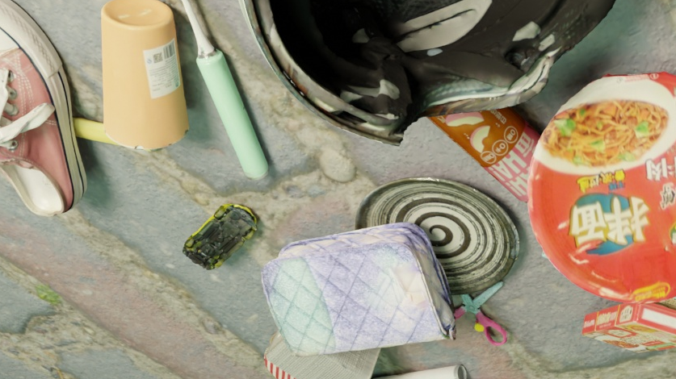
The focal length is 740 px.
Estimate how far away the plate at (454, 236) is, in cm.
80.0
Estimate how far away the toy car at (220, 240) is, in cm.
85.7
